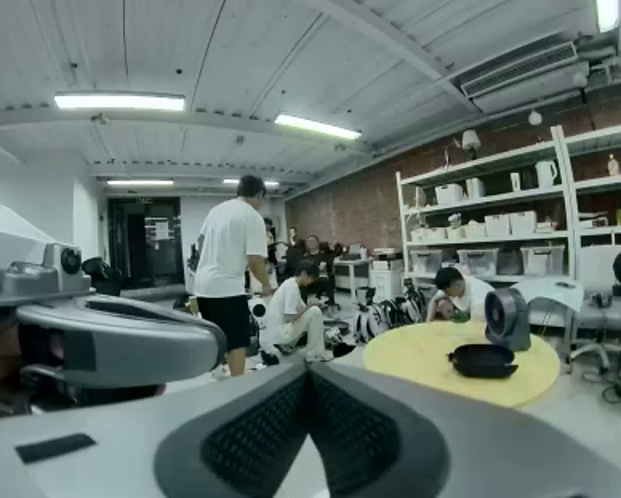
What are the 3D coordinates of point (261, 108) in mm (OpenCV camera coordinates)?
(-606, -1761, 2728)

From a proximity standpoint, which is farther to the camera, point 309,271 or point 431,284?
point 431,284

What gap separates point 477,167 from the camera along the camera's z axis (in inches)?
93.25

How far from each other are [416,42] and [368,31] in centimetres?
65.8

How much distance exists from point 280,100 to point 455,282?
2.679 metres

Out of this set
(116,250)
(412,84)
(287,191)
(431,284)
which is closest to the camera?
(412,84)

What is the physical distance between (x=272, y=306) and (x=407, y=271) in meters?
1.914

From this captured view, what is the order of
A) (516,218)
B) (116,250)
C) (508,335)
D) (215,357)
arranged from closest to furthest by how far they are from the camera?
(215,357)
(508,335)
(516,218)
(116,250)

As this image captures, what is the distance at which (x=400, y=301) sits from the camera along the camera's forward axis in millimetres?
2560

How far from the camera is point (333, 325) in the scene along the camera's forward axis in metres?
2.868

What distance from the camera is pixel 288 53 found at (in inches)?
72.78

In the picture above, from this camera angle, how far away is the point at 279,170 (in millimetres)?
5153

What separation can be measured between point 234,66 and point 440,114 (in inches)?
112.06

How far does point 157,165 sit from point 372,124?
12.527ft

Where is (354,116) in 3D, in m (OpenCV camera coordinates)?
(0.621, -1.858, 3.100)

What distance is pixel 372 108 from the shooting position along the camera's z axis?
2905 mm

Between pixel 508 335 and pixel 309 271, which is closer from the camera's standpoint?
pixel 508 335

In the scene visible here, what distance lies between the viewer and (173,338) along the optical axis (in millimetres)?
99

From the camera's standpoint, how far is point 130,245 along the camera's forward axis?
15.448 feet

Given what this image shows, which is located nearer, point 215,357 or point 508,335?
point 215,357

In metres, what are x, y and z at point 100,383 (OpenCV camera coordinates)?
(-0.093, 0.061, 0.079)

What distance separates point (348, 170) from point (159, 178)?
378.4cm

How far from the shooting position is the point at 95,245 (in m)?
3.733
